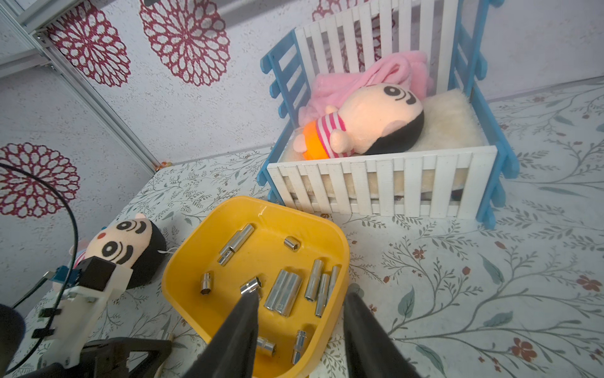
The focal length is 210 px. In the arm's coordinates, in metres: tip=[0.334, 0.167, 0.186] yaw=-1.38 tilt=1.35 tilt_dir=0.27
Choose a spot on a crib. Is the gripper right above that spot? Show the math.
Crib: at (384, 188)
Where the gripper would land: below the picture
Gap right in the picture ≈ 0.077 m
Gap up in the picture ≈ 0.173 m
Picture right, in the arm's axes = (cos(yaw), sin(yaw)) = (cos(-1.38), sin(-1.38)) = (0.190, -0.982)
Picture up, in the arm's axes = (-sin(yaw), cos(yaw)) = (0.982, 0.190)
Move = gap right · picture right + gap up · picture up = 0.077 · (0.190, -0.982) + 0.173 · (0.982, 0.190) = (0.185, -0.043) m
New position = tip + move = (0.334, 0.167) + (0.185, -0.043) = (0.519, 0.124) m
Length of the move = √(0.185² + (-0.043)²) = 0.190 m
Lined up (within 0.02 m)? 0.190 ≥ 0.02, so no
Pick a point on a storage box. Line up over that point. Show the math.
Storage box: at (182, 281)
Where the gripper would land: below the picture
Gap right in the picture ≈ -0.236 m
Gap up in the picture ≈ 0.114 m
Picture right, in the arm's axes = (cos(yaw), sin(yaw)) = (cos(-1.38), sin(-1.38)) = (0.190, -0.982)
Picture up, in the arm's axes = (-sin(yaw), cos(yaw)) = (0.982, 0.190)
Move = gap right · picture right + gap up · picture up = -0.236 · (0.190, -0.982) + 0.114 · (0.982, 0.190) = (0.067, 0.253) m
New position = tip + move = (0.334, 0.167) + (0.067, 0.253) = (0.401, 0.420) m
Length of the move = √(0.067² + 0.253²) = 0.262 m
Lined up before the move (within 0.02 m)? 0.262 ≥ 0.02, so no
